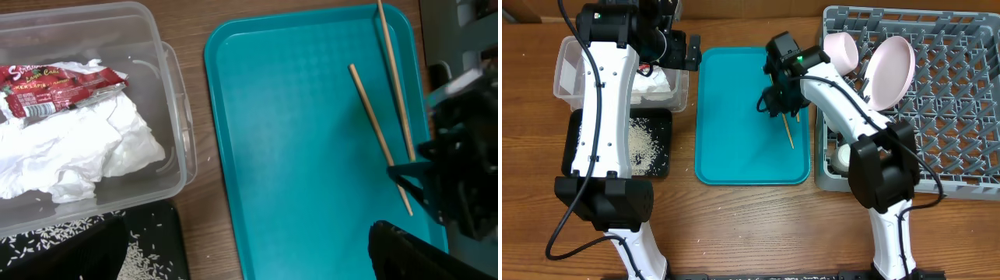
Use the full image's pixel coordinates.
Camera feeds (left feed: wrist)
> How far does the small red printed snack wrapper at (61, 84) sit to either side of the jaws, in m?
Around 0.213 metres to the left.
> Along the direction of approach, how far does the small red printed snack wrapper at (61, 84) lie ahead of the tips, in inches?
8.3 inches from the fingertips.
